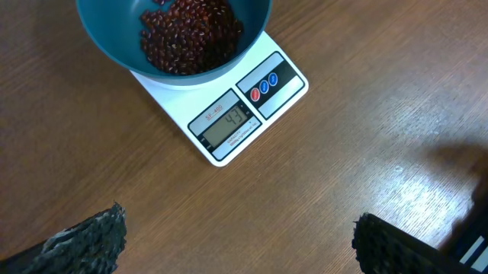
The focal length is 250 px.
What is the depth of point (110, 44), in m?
0.227
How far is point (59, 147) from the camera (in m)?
0.287
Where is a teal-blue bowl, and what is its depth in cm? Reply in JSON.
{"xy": [109, 16], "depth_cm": 24.0}
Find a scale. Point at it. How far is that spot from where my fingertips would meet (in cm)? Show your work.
Where the fingertips would meet: at (242, 225), depth: about 9.5 cm
Scale: at (224, 111), depth: about 28.6 cm
Ahead = object depth - fingertip depth = 28.6 - 9.5 = 19.1 cm
Right of the fingertips: about -2.2 cm
Down from the fingertips: about -6.4 cm
Total distance = sqrt(ahead^2 + right^2 + down^2) = sqrt(19.1^2 + (-2.2)^2 + (-6.4)^2) = 20.3 cm
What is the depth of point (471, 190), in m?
0.314
